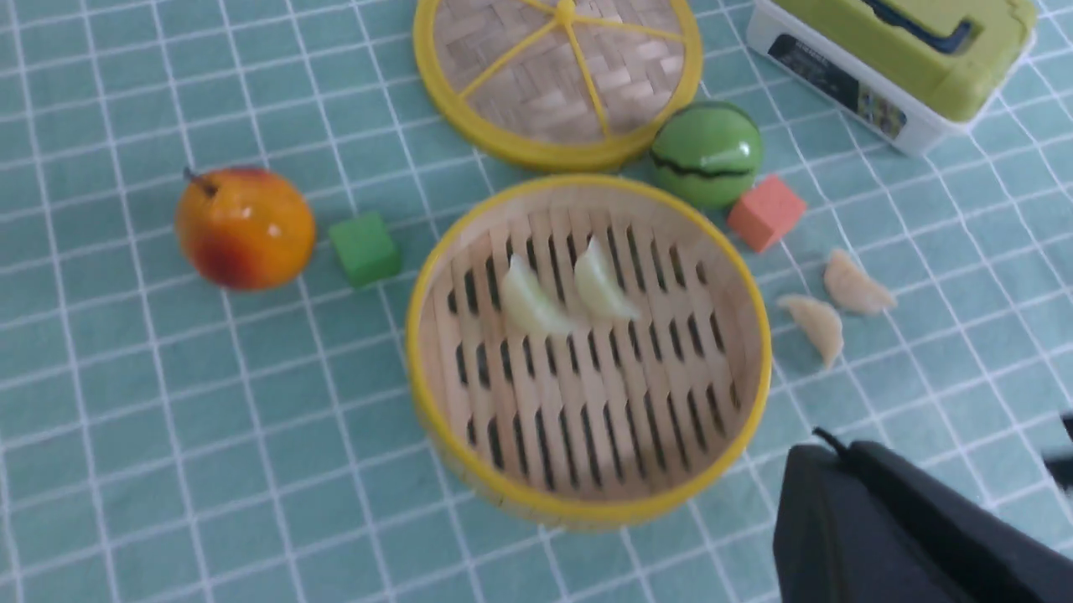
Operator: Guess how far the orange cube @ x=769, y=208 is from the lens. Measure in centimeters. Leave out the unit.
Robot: 51.8
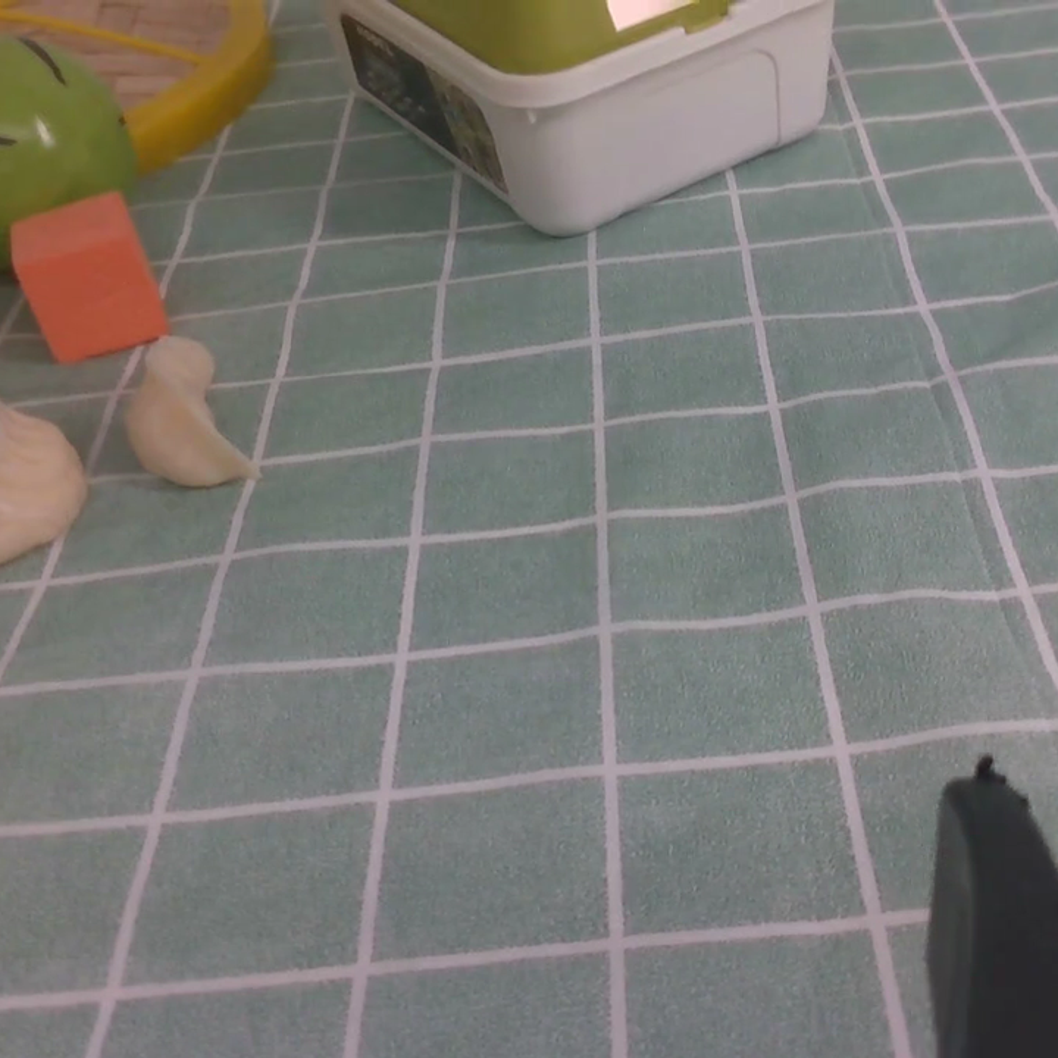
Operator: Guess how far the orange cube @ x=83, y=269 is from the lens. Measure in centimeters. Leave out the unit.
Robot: 40.0
